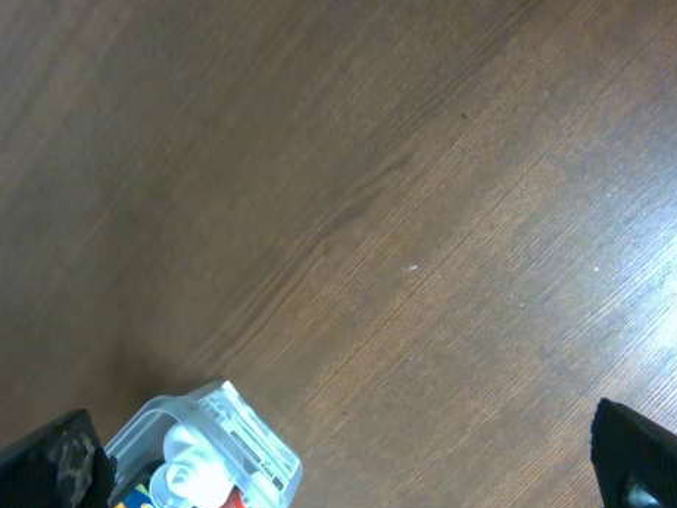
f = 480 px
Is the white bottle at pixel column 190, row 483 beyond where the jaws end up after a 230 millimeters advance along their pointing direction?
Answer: no
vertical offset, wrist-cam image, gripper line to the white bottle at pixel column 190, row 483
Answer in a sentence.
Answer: On the wrist cam picture, the white bottle at pixel column 190, row 483 is away from where the fingers aim, vertically, by 223 millimeters down.
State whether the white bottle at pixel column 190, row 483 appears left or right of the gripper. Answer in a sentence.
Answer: The lateral correction needed for the white bottle at pixel column 190, row 483 is to the left.
